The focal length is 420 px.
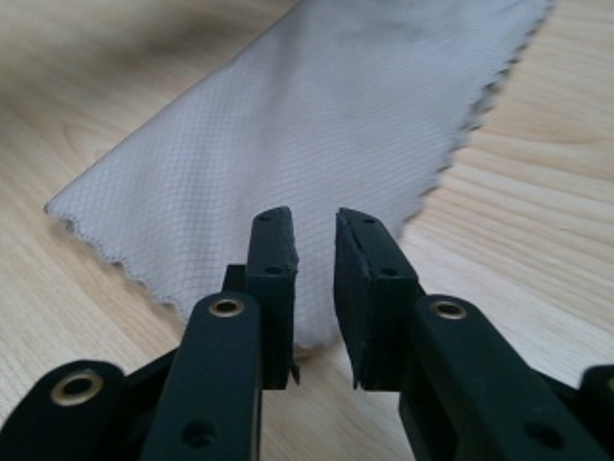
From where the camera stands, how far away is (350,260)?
3.47 inches

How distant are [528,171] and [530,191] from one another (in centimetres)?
1.0

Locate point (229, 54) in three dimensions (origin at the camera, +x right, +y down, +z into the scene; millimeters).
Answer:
(-43, -97, 227)

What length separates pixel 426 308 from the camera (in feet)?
0.235

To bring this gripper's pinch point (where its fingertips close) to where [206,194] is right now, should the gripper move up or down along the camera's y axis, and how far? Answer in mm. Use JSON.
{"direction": "up", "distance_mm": 21}

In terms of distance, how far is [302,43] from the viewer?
0.221 metres

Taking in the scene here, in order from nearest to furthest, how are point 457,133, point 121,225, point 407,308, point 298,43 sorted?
point 407,308
point 121,225
point 457,133
point 298,43

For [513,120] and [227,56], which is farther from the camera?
[227,56]

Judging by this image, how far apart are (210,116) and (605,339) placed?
6.59 inches

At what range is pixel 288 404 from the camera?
4.66 inches

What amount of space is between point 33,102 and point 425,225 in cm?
20.9

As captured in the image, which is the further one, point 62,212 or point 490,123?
point 490,123

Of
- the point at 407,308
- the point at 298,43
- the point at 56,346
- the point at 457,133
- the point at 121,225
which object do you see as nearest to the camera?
the point at 407,308

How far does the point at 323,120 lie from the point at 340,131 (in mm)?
11

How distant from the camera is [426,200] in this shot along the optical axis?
0.159 meters

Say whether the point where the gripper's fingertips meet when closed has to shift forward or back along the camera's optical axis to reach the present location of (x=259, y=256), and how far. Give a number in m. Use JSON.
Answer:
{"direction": "back", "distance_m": 0.033}

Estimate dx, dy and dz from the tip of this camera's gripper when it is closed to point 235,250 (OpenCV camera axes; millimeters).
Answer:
(-27, 1, 32)

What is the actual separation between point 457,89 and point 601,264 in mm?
98

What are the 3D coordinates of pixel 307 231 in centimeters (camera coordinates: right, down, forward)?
(0.0, 0.0, 14.6)

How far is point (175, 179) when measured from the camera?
6.62 inches

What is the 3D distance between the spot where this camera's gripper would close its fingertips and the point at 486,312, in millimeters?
60

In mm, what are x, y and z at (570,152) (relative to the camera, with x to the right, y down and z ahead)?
(103, -30, 169)

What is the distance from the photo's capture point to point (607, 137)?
174mm

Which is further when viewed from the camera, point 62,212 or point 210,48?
point 210,48

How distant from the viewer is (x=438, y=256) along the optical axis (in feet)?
0.474

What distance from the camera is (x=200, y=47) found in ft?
0.767

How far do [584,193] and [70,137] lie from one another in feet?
0.724
